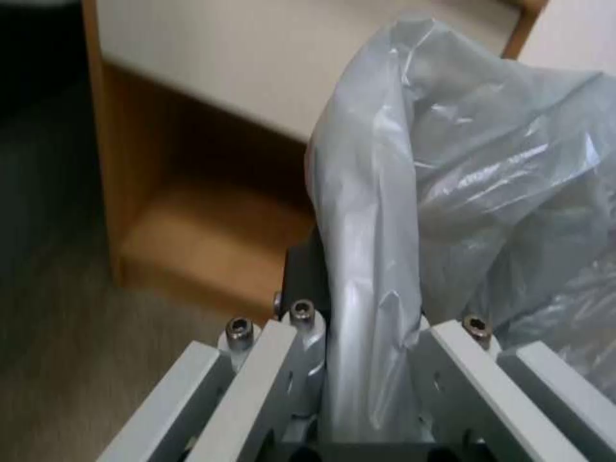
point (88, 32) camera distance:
11.5 in
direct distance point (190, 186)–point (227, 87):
11.6 in
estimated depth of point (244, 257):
19.9 in
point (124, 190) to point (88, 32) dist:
6.4 in
